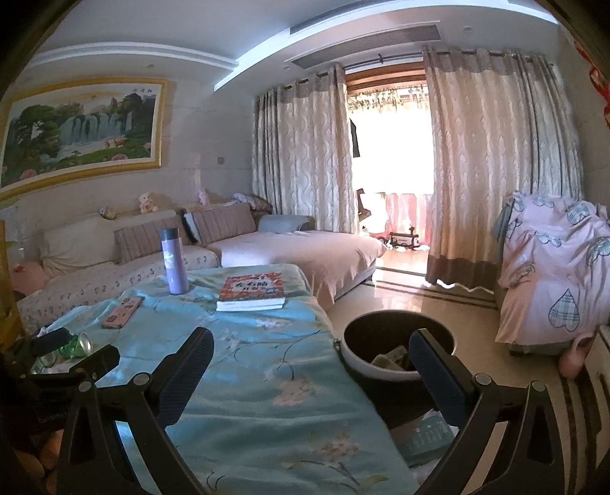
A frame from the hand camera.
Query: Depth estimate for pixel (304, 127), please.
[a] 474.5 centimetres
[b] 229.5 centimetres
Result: b
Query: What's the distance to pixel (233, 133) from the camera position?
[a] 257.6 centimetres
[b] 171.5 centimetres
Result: a
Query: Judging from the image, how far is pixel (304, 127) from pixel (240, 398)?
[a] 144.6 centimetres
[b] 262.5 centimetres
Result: b
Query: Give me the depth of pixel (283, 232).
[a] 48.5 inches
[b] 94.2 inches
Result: b
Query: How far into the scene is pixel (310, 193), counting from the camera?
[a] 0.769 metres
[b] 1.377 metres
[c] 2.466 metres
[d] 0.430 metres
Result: c
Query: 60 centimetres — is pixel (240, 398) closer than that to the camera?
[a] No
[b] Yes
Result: b
